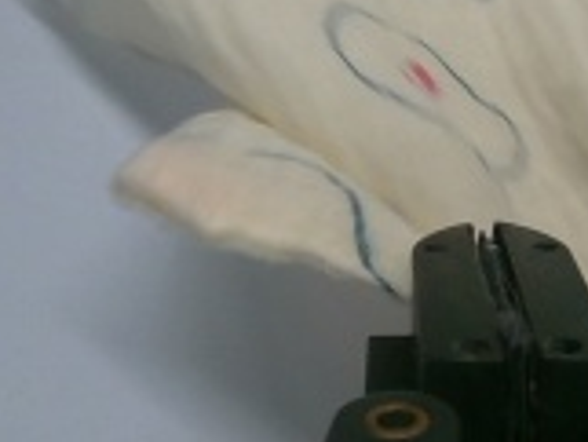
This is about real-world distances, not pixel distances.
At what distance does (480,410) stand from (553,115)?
11.6cm

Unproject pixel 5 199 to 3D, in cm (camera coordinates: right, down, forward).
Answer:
(-6.5, -0.5, 19.3)

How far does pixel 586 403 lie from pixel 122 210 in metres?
0.13

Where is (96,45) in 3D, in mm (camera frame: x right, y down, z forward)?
(-49, -45, 215)

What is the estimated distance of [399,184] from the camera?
0.17 metres

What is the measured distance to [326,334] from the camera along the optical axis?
6.37 inches

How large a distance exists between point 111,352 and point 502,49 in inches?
4.43

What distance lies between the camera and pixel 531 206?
0.16m

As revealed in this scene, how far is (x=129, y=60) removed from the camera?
8.31 inches

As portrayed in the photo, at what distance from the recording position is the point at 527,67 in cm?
18.4

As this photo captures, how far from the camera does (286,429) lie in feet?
0.50

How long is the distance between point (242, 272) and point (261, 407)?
0.03 metres

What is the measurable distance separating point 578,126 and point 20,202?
0.420 feet

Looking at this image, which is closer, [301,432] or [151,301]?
[301,432]

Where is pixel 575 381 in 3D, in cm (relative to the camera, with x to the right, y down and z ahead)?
(2.8, 1.6, 7.5)

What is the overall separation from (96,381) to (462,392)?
0.10 m

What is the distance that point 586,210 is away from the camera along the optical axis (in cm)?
16.3

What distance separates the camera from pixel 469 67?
0.19 metres

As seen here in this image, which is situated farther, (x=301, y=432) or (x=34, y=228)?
(x=34, y=228)

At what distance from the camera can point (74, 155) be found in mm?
197
